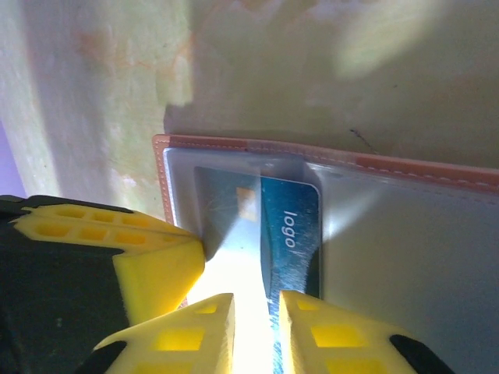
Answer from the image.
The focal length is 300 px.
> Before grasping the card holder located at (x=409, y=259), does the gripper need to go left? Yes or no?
no
